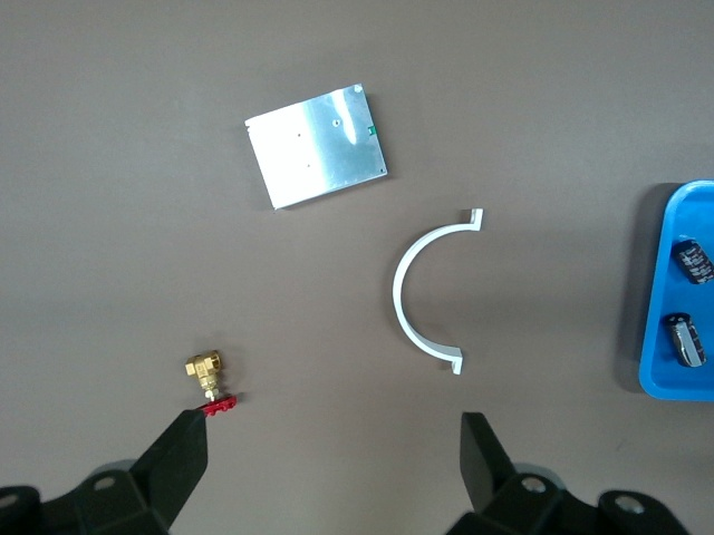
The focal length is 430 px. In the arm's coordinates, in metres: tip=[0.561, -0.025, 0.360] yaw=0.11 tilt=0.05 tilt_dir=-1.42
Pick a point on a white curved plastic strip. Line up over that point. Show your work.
White curved plastic strip: pixel (450, 353)
Going straight down, the gripper lands at: (351, 280)
Gap right in the picture ≈ 0.118 m
Gap up in the picture ≈ -0.090 m
Picture right, in the arm's axes = (cos(yaw), sin(yaw)) = (cos(0.11), sin(0.11)) = (0.994, 0.110)
Picture up, in the arm's axes = (-sin(yaw), cos(yaw)) = (-0.110, 0.994)
Move = gap right × picture right + gap up × picture up = 0.118 × (0.994, 0.110) + (-0.090) × (-0.110, 0.994) = (0.127, -0.076) m
Goal = tip + move = (0.561, -0.025) + (0.127, -0.076) = (0.688, -0.101) m
Distance to move = √(0.127² + (-0.076)²) = 0.148 m
Lined up already (within 0.02 m)? 0.148 ≥ 0.02, so no
